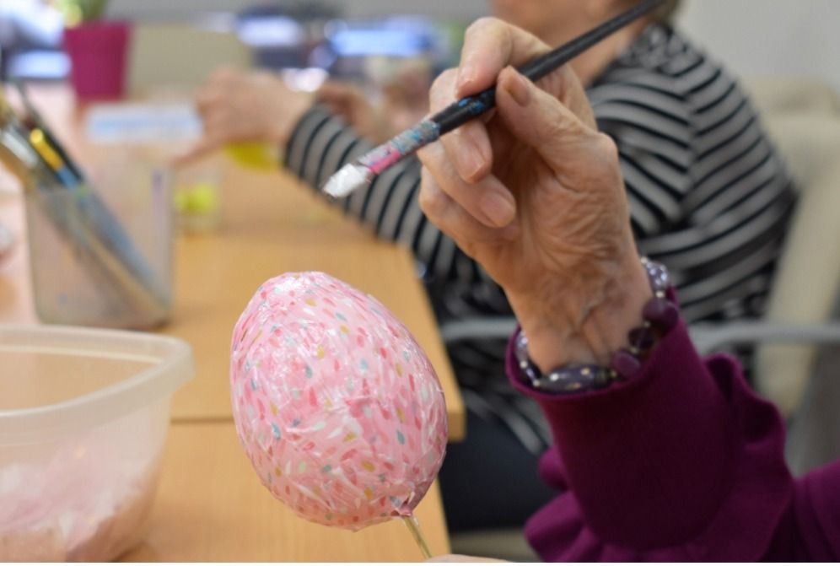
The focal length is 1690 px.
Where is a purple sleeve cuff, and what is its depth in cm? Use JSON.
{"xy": [663, 465], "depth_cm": 80.0}
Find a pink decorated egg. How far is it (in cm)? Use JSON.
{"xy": [334, 401], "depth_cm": 62.9}
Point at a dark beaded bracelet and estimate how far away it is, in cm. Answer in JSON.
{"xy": [622, 358], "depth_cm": 79.9}
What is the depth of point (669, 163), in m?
1.084
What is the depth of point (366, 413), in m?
0.630
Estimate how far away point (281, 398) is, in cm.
62.9
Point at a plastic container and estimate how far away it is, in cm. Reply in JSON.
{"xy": [103, 248], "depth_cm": 93.7}
